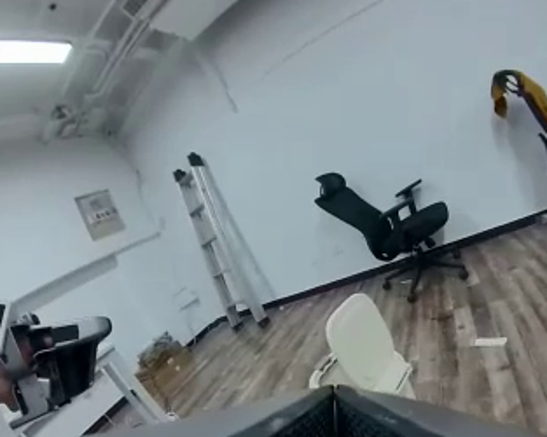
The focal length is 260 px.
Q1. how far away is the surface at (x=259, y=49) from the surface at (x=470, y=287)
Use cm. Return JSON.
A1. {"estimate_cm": 264.9}

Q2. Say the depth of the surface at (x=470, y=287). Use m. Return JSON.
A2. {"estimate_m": 1.288}

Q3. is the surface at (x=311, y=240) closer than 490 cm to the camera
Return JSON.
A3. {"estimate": true}

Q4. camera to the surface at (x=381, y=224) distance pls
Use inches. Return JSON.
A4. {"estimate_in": 76.4}

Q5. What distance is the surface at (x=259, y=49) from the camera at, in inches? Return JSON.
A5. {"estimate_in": 93.3}

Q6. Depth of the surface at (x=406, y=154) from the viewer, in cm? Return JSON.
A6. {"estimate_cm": 194.0}

